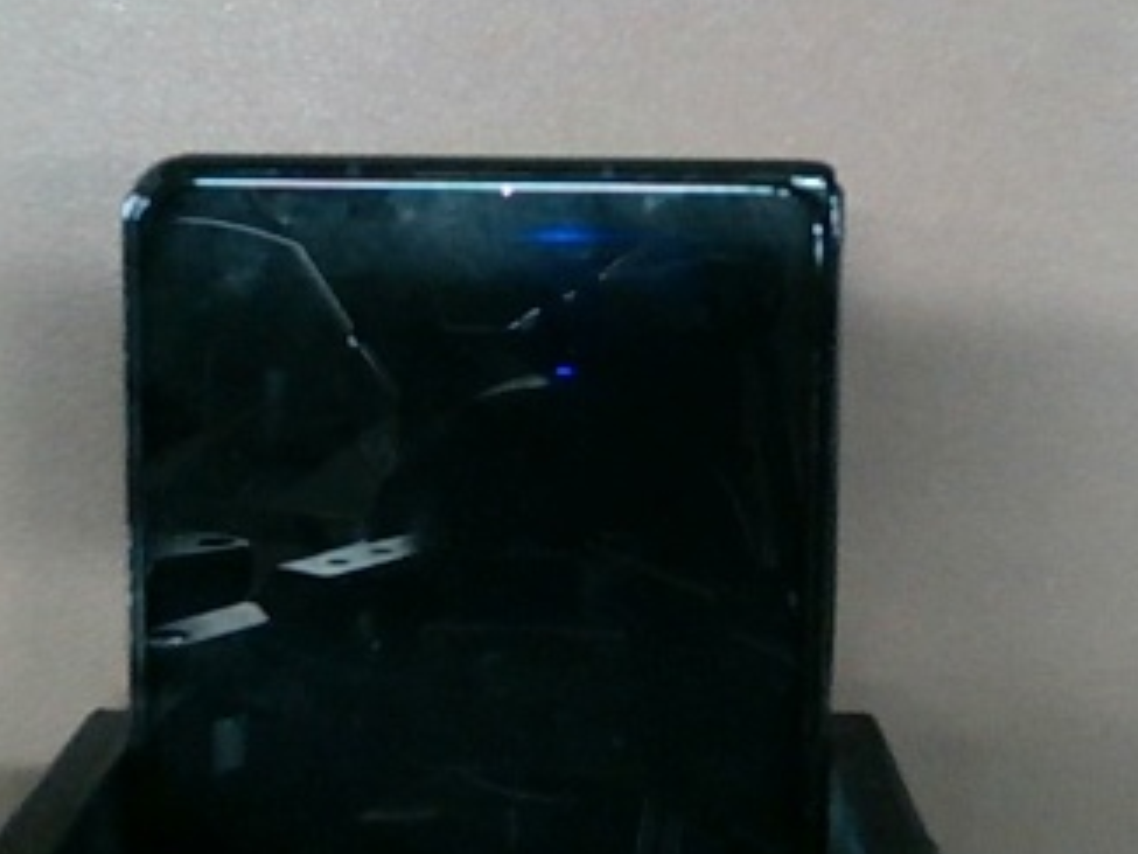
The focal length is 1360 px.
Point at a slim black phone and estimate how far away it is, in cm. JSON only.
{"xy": [481, 428], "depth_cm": 12.9}
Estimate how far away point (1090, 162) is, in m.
0.160
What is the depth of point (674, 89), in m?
0.155
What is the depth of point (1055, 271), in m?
0.161
